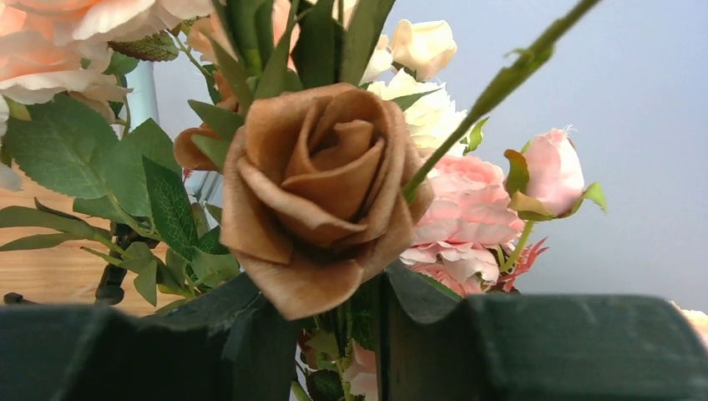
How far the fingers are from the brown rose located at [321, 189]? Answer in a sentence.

The brown rose located at [321, 189] is 7.6 centimetres away.

